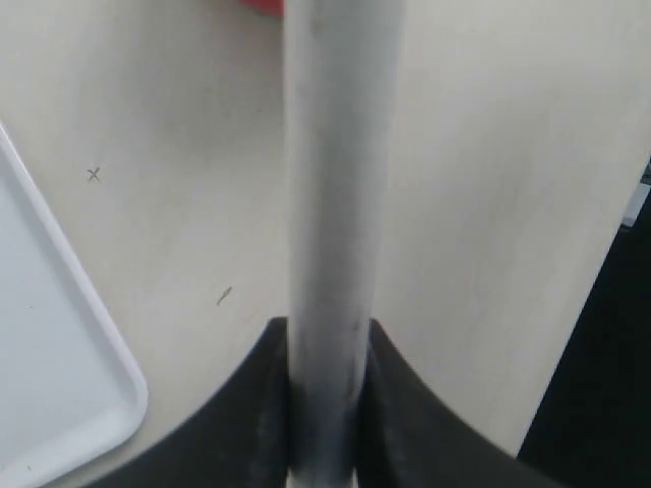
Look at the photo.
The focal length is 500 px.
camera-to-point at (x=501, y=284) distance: 321 millimeters
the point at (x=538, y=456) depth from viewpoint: 328 millimeters
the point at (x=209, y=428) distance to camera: 72 millimeters
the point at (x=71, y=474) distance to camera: 304 millimeters
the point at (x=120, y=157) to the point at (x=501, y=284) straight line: 247 millimeters
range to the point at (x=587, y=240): 324 millimeters
